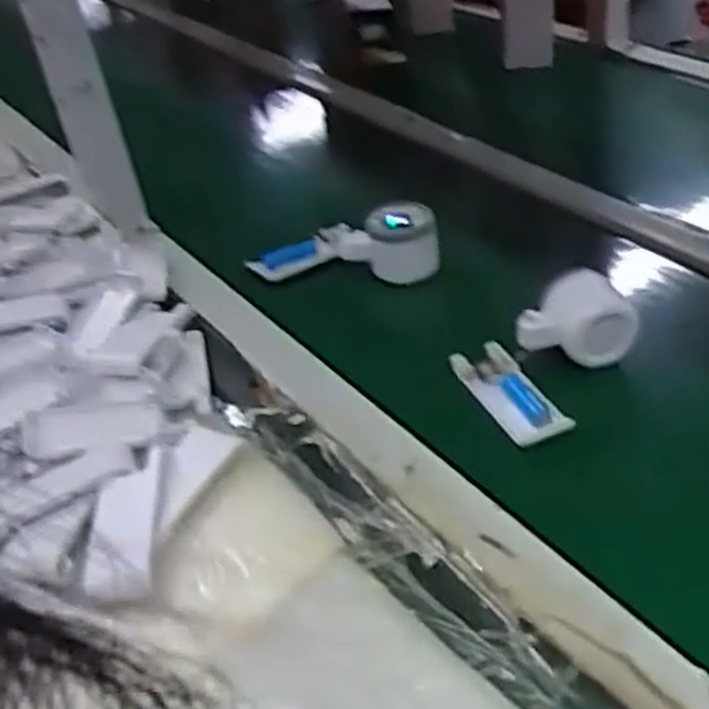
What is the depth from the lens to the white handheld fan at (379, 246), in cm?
79.3
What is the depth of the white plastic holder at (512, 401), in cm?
61.6
